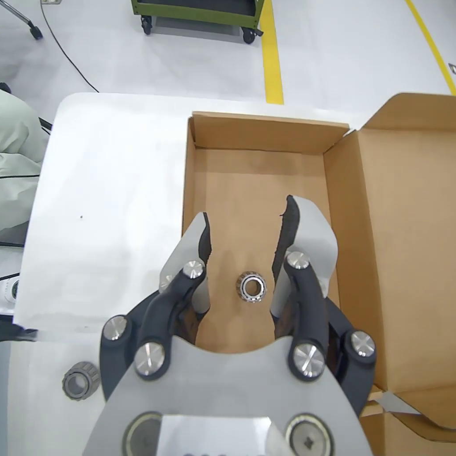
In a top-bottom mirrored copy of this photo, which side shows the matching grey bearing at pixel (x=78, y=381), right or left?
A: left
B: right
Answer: A
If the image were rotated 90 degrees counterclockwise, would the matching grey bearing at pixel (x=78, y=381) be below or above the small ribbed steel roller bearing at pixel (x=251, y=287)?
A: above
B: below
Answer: B
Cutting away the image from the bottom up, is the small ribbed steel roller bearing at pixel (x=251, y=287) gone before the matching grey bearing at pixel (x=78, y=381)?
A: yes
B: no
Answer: B
